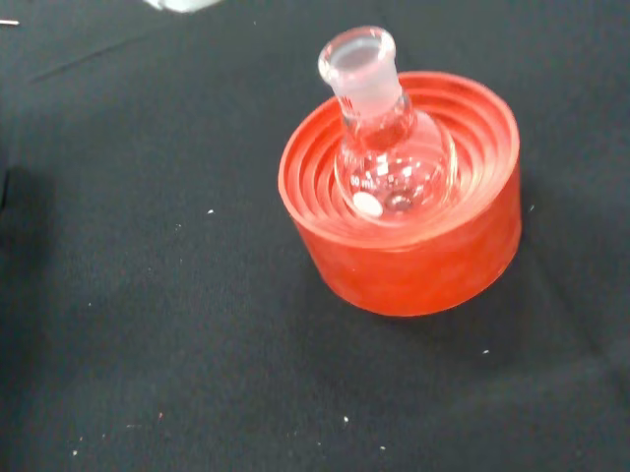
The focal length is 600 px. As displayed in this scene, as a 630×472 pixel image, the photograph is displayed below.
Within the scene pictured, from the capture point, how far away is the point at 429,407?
0.221 metres

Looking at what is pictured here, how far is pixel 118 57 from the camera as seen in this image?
440 millimetres

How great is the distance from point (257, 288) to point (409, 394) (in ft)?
0.288

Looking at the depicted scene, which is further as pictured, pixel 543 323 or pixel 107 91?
pixel 107 91

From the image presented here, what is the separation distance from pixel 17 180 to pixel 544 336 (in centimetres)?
32.3

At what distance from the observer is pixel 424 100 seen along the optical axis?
0.258m

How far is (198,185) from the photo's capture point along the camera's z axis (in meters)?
0.332

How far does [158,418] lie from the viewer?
9.84 inches

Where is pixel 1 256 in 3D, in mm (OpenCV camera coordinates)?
(-177, 11, 340)

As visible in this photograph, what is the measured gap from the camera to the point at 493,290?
0.797ft

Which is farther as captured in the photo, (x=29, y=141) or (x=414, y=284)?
(x=29, y=141)

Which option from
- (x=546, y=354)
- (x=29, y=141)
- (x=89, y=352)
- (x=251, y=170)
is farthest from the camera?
(x=29, y=141)

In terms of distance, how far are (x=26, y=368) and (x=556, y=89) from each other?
11.42 inches

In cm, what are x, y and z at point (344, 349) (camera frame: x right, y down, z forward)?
(1.1, 4.6, 24.5)

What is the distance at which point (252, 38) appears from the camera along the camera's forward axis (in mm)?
407

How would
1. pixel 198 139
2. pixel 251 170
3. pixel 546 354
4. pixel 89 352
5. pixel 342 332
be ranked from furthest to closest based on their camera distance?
pixel 198 139
pixel 251 170
pixel 89 352
pixel 342 332
pixel 546 354

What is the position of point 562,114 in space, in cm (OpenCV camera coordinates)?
(11.7, -5.9, 29.1)

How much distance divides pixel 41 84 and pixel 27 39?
0.079 meters

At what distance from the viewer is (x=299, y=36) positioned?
1.290ft

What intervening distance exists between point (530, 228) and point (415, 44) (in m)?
0.151

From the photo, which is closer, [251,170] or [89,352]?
[89,352]

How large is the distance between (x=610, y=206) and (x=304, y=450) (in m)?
0.160

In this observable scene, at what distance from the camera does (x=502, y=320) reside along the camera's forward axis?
23.4 cm
